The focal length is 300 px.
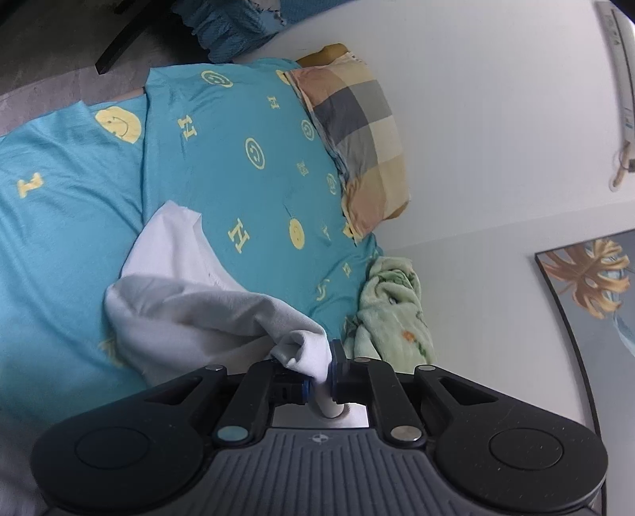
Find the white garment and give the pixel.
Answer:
[187,302]

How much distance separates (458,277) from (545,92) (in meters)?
1.06

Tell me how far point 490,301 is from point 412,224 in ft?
2.02

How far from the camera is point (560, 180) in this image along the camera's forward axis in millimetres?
1148

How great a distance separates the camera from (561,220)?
1220 millimetres

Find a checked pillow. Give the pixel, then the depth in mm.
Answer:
(353, 131), 1011 mm

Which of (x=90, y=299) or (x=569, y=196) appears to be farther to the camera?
(x=569, y=196)

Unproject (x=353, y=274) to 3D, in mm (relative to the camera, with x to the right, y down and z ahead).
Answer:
(111, -10, 1025)

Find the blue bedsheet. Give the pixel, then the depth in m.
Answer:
(238, 159), 0.530 m

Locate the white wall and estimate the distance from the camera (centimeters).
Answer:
[496, 119], 107.2 centimeters

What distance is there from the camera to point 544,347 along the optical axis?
854mm

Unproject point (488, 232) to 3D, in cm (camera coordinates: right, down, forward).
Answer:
(92.1, -24.9, 144.1)

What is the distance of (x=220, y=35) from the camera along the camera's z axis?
0.71 metres

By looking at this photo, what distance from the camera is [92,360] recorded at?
0.22 meters

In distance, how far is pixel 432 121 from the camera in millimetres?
1164

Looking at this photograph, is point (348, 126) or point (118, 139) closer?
point (118, 139)

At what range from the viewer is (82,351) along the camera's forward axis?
214 mm

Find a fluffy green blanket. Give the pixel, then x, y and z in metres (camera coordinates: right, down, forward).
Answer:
[393, 310], at (0.211, 0.097, 0.853)

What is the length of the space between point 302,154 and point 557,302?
3.699 feet

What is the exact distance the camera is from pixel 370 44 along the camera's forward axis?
3.223 ft

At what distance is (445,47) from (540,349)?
130.1 centimetres

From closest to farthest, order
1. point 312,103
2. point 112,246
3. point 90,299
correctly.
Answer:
point 90,299 → point 112,246 → point 312,103
